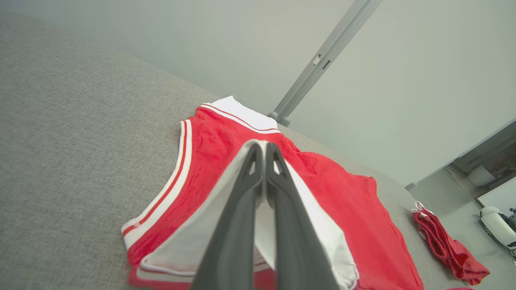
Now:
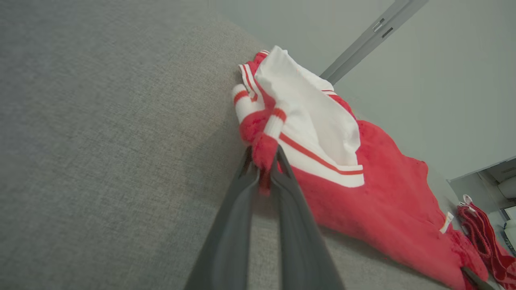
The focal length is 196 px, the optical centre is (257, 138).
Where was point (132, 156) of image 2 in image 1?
[60, 238]
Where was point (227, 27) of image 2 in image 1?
[168, 87]
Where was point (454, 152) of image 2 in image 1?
[412, 157]
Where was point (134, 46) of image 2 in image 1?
[68, 128]
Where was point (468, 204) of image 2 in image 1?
[420, 210]
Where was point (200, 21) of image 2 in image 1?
[139, 87]
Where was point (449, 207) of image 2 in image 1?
[404, 216]
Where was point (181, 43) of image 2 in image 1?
[116, 115]
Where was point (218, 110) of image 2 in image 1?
[151, 175]
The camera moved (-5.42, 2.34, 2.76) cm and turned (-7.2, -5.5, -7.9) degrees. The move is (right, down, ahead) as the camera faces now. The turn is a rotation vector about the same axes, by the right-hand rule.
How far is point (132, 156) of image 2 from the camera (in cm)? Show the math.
In image 1: (60, 238)
Lens distortion: too large to triangulate
Estimated depth ≈ 12.2 cm
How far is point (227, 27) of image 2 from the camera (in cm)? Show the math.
In image 1: (168, 87)
Lens distortion: small
With the camera's turn undone = (168, 87) rotated by (7.2, 5.5, 7.9) degrees = (196, 51)
Disparity in x = 196 - 227 = -31 px
Pixels from centre = 196 - 257 = -61 px
Depth = (focal length * move right - pixels from centre * move ahead) / disparity = (196 * (-5.42) - (-61) * 2.76) / (-31) = (-1062.32 - (-168.36)) / (-31) = -893.96 / (-31) = 28.8 cm
